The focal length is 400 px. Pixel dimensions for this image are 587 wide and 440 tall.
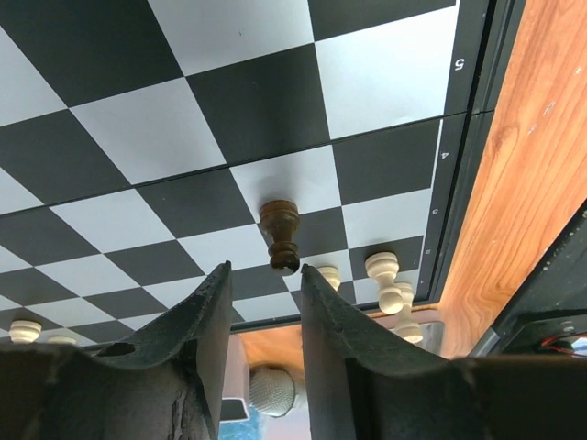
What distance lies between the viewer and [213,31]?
96mm

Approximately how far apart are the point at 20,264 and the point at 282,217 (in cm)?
12.3

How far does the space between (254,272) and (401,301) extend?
0.072 metres

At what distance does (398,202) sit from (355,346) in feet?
0.323

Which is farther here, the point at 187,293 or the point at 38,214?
the point at 187,293

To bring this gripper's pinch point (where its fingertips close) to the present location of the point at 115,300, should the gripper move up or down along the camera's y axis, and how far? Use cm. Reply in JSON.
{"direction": "down", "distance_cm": 2.5}

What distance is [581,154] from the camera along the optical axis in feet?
0.601

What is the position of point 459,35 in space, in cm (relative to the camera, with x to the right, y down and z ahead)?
(4.3, -4.8, 10.5)

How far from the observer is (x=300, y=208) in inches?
6.30

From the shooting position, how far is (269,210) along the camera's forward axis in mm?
155

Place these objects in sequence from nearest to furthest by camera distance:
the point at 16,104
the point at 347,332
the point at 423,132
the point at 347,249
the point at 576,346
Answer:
the point at 347,332 → the point at 16,104 → the point at 423,132 → the point at 347,249 → the point at 576,346

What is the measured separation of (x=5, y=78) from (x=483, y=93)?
0.134 m

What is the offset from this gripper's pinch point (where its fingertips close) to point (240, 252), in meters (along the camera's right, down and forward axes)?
(-0.014, -0.004, 0.035)

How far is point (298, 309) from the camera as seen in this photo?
246 millimetres

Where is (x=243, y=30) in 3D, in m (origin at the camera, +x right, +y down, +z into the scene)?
(-0.012, -0.047, 0.097)

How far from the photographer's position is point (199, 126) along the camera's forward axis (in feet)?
0.395

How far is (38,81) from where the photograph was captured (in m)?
0.101

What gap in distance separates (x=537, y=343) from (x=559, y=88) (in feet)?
1.102

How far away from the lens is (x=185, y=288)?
20.8 centimetres

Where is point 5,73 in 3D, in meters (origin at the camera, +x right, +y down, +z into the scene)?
(-0.075, -0.038, 0.098)

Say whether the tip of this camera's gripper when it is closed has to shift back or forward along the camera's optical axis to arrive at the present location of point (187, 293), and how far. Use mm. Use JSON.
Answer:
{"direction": "forward", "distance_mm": 64}

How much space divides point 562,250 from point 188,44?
10.40 inches

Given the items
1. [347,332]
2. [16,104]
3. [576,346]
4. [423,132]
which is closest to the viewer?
[347,332]

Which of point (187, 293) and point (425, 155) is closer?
point (425, 155)

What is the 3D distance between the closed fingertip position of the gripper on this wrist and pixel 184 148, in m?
0.054

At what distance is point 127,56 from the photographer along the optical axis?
9.9 cm
